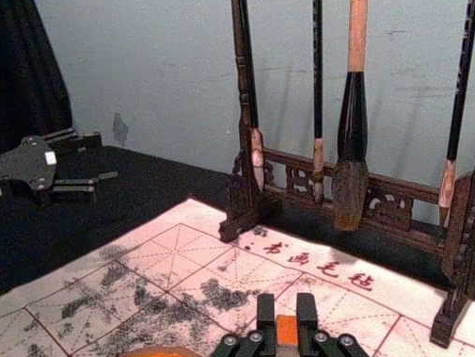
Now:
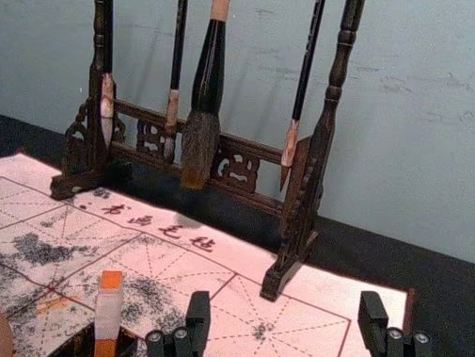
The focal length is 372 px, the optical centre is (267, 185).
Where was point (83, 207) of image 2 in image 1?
[247, 248]
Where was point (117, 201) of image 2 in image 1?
[274, 238]
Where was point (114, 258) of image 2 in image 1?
[283, 302]
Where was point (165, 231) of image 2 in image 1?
[323, 269]
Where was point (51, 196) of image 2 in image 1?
[220, 239]
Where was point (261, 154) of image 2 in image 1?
[414, 193]
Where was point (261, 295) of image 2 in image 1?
[432, 340]
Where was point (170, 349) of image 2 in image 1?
on the gripper
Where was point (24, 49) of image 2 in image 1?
[180, 104]
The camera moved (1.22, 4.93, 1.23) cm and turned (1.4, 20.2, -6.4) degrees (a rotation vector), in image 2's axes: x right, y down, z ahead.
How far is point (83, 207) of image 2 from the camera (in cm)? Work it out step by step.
Match in image 1: (247, 248)
Lens distortion: small
Without the rotation = (247, 248) rotated by (-1.4, -20.2, 6.4) degrees = (98, 253)
Shift in y = 253 - 207 = 46 px
Pixels from centre = 253 - 185 = 68 px
Depth = (focal length × move down - pixels from centre × move ahead) / shift = (372 × 4.93 - 68 × 1.23) / 46 = (1833.96 - 83.64) / 46 = 1750.32 / 46 = 38.1 cm
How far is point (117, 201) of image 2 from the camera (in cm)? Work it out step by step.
Match in image 1: (274, 238)
Lens distortion: small
Without the rotation = (274, 238) rotated by (-1.4, -20.2, 6.4) degrees = (131, 244)
Shift in y = 244 - 201 = 43 px
Pixels from centre = 244 - 185 = 59 px
Depth = (focal length × move down - pixels from centre × move ahead) / shift = (372 × 4.93 - 59 × 1.23) / 43 = (1833.96 - 72.57) / 43 = 1761.39 / 43 = 41.0 cm
